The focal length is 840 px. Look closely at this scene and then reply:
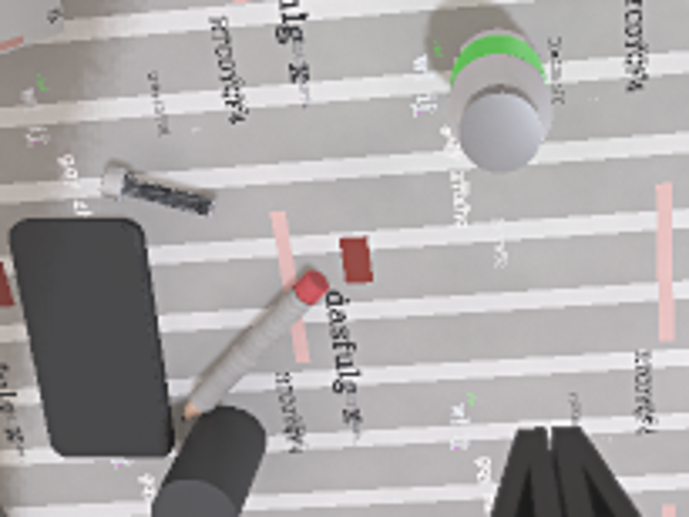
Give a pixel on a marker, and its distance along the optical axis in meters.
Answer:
(257, 344), 0.445 meters

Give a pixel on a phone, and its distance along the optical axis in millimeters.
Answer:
[95,337], 465 millimeters

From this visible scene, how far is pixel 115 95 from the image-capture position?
0.41 meters

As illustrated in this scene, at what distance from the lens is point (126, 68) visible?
40.8cm

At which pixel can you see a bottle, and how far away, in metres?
(499, 102), 0.287 metres

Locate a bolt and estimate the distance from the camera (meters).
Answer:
(132, 186), 0.421 meters

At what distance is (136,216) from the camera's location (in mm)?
441

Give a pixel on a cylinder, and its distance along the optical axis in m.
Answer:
[210,478], 0.432 m

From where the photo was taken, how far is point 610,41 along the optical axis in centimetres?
36.3
